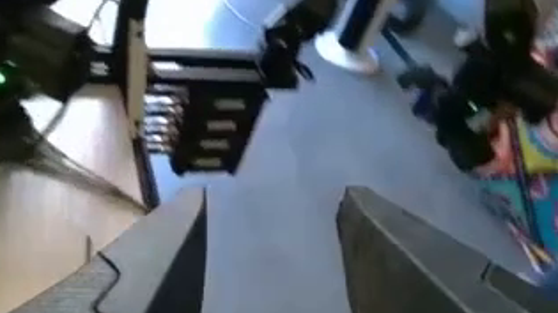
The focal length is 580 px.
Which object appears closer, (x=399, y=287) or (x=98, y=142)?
(x=399, y=287)

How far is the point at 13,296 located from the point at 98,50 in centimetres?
37.3

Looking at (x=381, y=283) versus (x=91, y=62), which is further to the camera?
(x=91, y=62)

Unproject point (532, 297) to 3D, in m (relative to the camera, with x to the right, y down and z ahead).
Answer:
(0.029, 0.016, 0.071)

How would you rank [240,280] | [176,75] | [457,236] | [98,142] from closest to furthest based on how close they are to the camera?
[98,142], [176,75], [240,280], [457,236]

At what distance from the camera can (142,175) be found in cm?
69.0

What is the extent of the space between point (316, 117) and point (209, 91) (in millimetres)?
1613

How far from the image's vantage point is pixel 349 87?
2.70 metres

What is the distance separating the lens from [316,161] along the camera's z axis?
2.22 meters

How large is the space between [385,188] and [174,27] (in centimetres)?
112.1

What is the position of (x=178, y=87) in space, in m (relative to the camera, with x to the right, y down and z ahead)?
(-0.149, -0.102, 0.829)

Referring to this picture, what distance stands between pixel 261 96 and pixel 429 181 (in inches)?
63.12

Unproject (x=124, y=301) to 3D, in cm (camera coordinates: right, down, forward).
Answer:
(-1.7, 1.6, 6.4)

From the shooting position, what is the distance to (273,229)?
6.240 feet

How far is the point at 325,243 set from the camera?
1.94 metres

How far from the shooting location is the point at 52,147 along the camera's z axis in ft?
2.20

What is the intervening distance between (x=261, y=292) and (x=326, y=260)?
0.910 ft

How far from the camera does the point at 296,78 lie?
90.0 cm

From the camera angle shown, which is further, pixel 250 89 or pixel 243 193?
pixel 243 193

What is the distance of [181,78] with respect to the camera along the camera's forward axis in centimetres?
82.3

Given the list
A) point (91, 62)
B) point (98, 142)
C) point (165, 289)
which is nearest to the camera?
point (165, 289)

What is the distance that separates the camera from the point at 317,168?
7.222ft

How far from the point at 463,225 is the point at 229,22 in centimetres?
133.7
